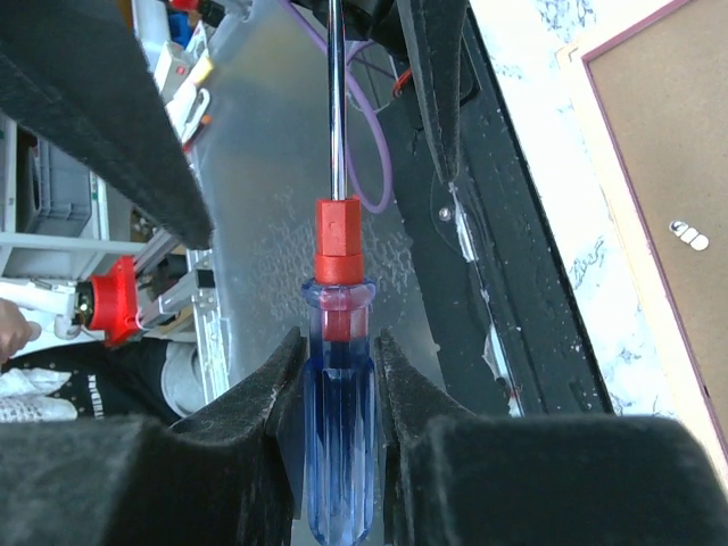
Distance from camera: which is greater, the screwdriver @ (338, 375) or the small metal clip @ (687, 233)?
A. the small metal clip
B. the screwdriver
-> A.
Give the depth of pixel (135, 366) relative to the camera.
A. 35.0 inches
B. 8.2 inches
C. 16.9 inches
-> A.
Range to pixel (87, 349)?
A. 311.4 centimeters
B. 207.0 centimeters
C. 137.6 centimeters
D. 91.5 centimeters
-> D.
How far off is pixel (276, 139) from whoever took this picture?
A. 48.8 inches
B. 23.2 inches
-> B.
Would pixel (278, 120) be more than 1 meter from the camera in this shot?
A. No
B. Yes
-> A.
